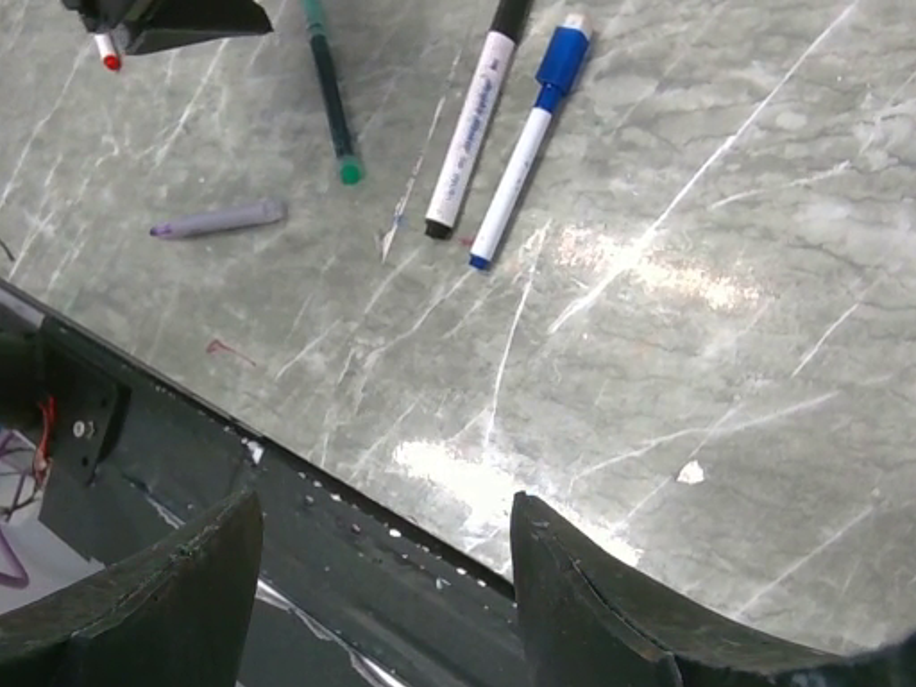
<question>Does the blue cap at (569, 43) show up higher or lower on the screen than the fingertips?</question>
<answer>Higher</answer>
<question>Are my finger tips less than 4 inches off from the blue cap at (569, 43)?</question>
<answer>No</answer>
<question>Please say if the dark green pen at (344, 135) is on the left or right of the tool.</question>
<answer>left</answer>
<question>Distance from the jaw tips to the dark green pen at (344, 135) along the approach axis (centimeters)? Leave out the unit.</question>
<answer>26.1</answer>
